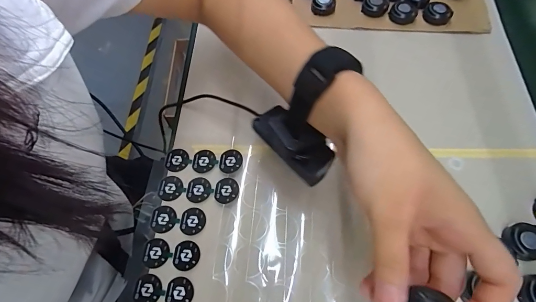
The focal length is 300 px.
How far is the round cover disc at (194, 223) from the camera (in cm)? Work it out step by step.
Endpoints: (192, 207), (192, 235)
True span ~ 2.5 cm
Span in pixels = 235 - 207 = 28 px
Depth = focal length * true span / span in pixels = 300 * 2.5 / 28 = 26.8 cm
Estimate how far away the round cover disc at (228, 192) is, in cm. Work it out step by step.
Endpoints: (226, 177), (226, 204)
True span ~ 2.4 cm
Span in pixels = 204 - 177 = 27 px
Depth = focal length * true span / span in pixels = 300 * 2.4 / 27 = 26.7 cm
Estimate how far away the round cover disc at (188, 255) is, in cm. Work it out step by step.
Endpoints: (186, 240), (186, 271)
True span ~ 2.6 cm
Span in pixels = 271 - 240 = 31 px
Depth = focal length * true span / span in pixels = 300 * 2.6 / 31 = 25.2 cm
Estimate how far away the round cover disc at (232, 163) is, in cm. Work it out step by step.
Endpoints: (231, 149), (231, 173)
True span ~ 2.3 cm
Span in pixels = 173 - 149 = 24 px
Depth = focal length * true span / span in pixels = 300 * 2.3 / 24 = 28.8 cm
